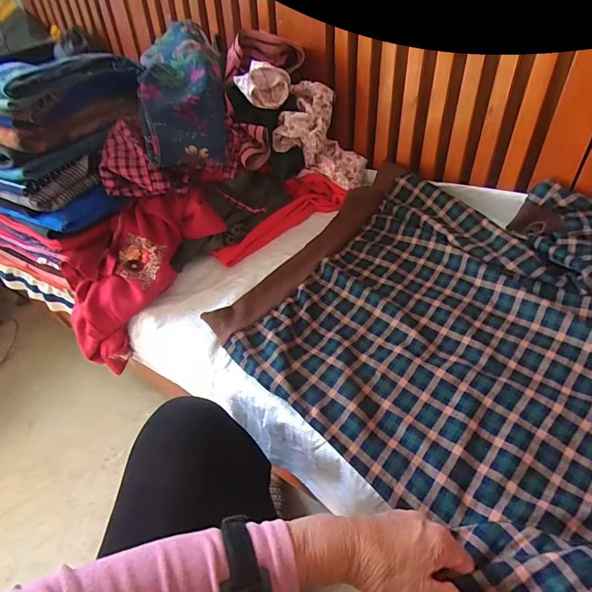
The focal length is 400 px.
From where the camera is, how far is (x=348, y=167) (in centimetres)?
73.9

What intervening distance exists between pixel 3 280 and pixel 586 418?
98.6 centimetres

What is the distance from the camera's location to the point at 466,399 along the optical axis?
17.99 inches

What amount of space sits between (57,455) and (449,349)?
0.874 meters

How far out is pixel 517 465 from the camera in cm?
40.2

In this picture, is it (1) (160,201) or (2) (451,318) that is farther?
(1) (160,201)

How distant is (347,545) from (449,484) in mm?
145

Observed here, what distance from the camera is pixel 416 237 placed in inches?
25.55

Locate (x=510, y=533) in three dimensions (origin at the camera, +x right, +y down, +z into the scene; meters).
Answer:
(0.195, 0.216, 0.363)

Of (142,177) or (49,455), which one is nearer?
(142,177)

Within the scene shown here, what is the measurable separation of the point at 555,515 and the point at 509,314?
24.6cm

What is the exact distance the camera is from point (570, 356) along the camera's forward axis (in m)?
0.475

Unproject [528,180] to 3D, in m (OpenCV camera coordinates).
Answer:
(0.359, -0.178, 0.618)

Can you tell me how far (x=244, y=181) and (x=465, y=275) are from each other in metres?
0.385

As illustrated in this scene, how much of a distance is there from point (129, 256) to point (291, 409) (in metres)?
0.355

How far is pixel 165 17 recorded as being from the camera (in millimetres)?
860

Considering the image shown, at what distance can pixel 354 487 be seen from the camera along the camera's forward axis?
1.435ft

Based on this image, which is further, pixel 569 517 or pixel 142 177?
pixel 142 177

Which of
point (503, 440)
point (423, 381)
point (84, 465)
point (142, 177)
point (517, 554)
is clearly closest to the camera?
point (517, 554)

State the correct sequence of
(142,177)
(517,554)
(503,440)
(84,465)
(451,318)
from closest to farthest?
(517,554), (503,440), (451,318), (142,177), (84,465)

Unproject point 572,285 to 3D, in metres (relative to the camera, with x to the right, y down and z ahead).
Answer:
(0.368, -0.015, 0.532)

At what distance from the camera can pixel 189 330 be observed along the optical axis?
582mm

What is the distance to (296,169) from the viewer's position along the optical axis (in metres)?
0.750
